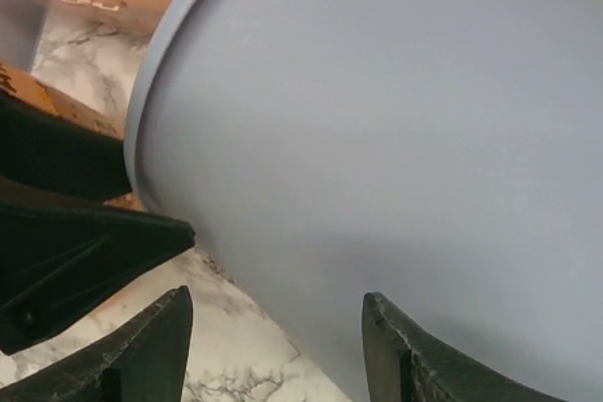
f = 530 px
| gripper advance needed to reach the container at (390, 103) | 5.6 cm |
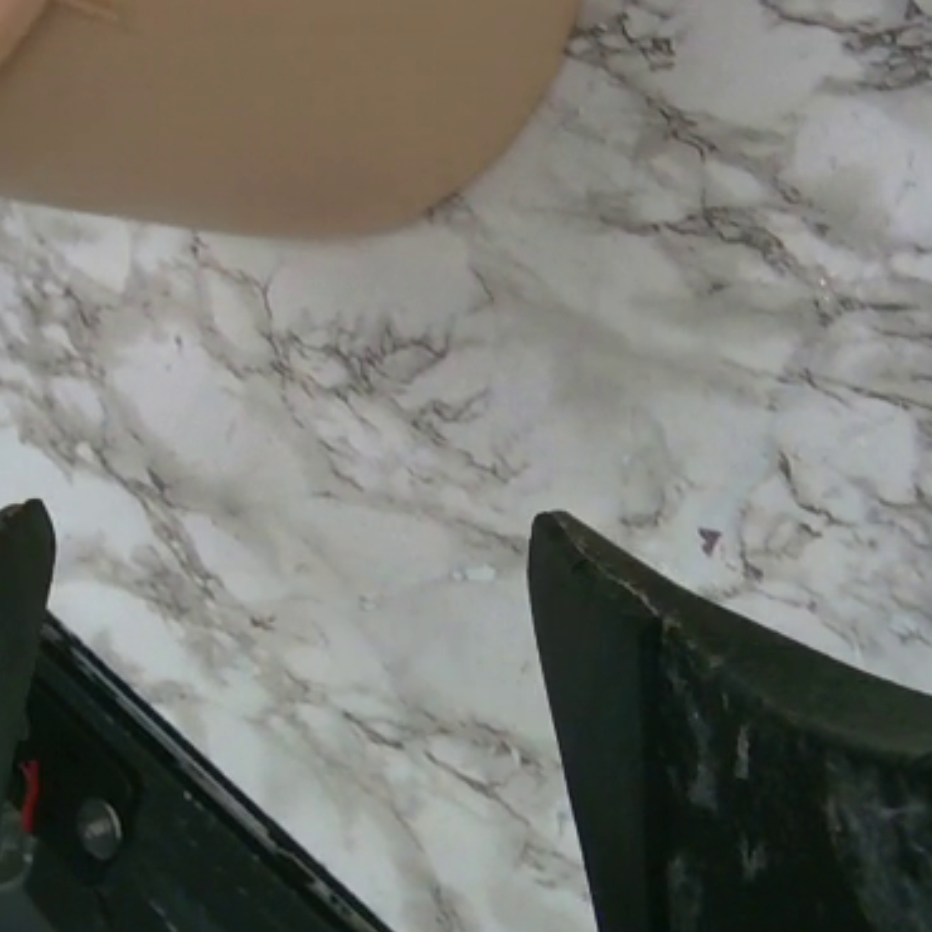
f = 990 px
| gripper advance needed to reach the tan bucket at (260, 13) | 13.6 cm |
